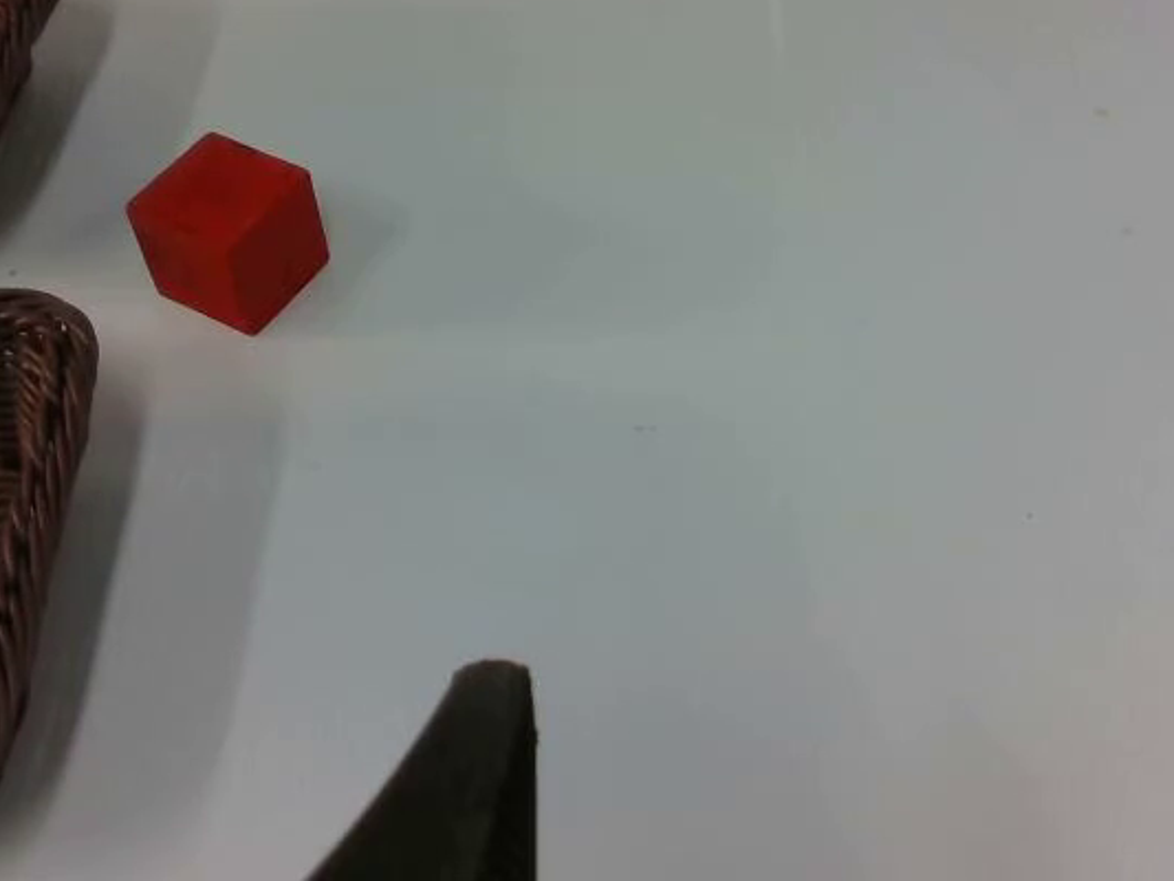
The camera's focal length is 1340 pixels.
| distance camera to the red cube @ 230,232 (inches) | 19.5 |
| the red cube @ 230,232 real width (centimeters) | 7.5 |
